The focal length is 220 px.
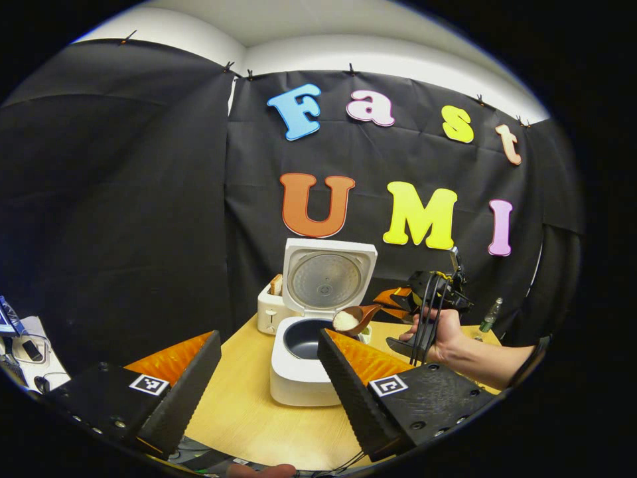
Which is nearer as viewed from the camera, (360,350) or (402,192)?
(360,350)

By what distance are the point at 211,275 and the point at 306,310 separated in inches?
19.25

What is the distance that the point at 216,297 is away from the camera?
0.833 meters

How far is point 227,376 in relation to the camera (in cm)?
38.5

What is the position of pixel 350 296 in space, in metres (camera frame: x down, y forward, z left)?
(0.172, 0.545, -0.090)

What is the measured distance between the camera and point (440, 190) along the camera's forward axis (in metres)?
0.772

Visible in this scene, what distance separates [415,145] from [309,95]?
0.530 meters

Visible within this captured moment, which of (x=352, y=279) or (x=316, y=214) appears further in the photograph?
(x=316, y=214)

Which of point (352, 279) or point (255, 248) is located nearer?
point (352, 279)

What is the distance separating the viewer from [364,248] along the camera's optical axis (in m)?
0.488

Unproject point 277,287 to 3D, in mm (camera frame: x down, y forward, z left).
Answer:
(179, 657, 128)

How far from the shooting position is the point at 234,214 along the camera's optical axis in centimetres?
86.3

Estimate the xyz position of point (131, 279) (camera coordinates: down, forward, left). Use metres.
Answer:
(0.145, 0.454, 0.573)

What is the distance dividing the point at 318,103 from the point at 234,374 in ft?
3.826

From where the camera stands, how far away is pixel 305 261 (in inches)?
19.38

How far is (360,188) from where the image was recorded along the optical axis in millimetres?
817

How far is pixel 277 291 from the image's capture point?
65.7 cm

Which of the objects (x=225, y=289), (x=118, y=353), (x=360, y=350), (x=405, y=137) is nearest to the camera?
(x=360, y=350)

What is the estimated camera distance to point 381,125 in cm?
76.0

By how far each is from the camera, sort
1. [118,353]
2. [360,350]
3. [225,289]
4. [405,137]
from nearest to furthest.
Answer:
1. [360,350]
2. [118,353]
3. [405,137]
4. [225,289]

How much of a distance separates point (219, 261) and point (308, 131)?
753 mm

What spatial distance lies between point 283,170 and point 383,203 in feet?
1.445

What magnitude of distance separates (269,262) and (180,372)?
827mm
